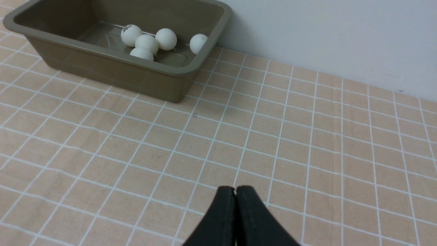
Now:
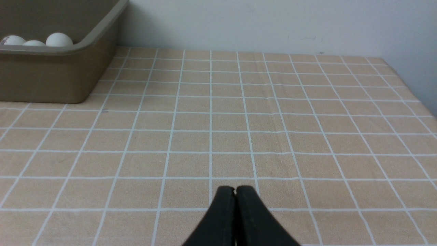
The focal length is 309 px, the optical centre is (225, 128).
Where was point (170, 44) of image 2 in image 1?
[257, 52]
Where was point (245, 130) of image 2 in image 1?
[306, 164]
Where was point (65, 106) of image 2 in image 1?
[164, 103]
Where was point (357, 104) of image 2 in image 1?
[417, 161]
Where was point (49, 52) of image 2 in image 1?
[165, 71]
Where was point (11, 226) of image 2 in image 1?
[121, 204]
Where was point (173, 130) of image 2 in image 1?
[245, 148]
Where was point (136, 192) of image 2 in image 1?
[209, 200]
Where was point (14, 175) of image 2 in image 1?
[125, 161]
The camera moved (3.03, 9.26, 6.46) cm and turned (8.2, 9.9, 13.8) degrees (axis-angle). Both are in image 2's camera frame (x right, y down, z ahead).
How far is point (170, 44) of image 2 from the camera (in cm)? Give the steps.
Same point in image 1: (257, 52)
Lens distortion: small
Without the rotation = (257, 52) rotated by (-8.2, -9.9, -13.8) degrees = (190, 98)
Disparity in y = 98 - 44 = 54 px
Pixels from centre = 98 - 128 = -30 px
Depth = (focal length · move down - pixels from centre · move ahead) / disparity = (309 · 9.26 - (-30) · 6.46) / 54 = (2861.34 - (-193.8)) / 54 = 3055.14 / 54 = 56.6 cm
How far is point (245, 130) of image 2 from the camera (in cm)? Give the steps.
Same point in image 1: (306, 164)
Lens distortion: small
Without the rotation = (306, 164) rotated by (-8.2, -9.9, -13.8) degrees = (264, 194)
Disparity in y = 194 - 130 = 64 px
Pixels from centre = 194 - 128 = 66 px
Depth = (focal length · move down - pixels from centre · move ahead) / disparity = (309 · 9.26 - 66 · 6.46) / 64 = (2861.34 - 426.36) / 64 = 2434.98 / 64 = 38.0 cm
